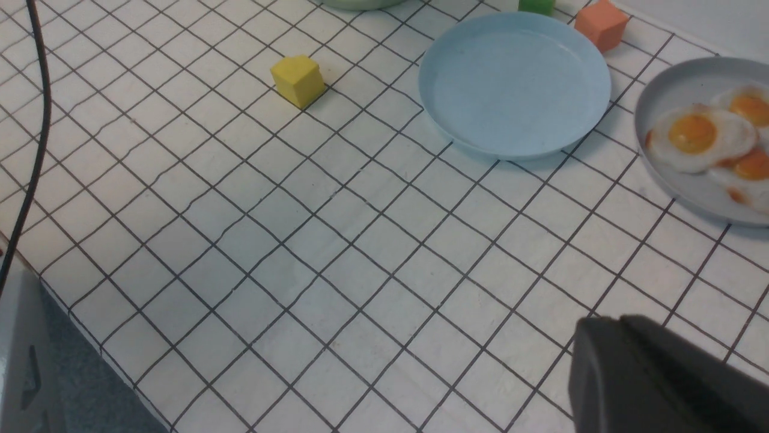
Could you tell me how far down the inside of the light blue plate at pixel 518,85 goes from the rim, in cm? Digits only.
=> 1.6
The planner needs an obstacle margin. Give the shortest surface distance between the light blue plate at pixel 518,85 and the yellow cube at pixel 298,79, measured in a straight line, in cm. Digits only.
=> 10.0
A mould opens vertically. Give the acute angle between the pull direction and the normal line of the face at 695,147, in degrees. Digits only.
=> 28
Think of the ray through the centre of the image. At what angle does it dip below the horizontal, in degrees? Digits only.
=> 59
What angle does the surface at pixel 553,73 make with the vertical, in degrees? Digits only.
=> 89
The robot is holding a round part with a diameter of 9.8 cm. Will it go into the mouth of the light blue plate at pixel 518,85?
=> Yep
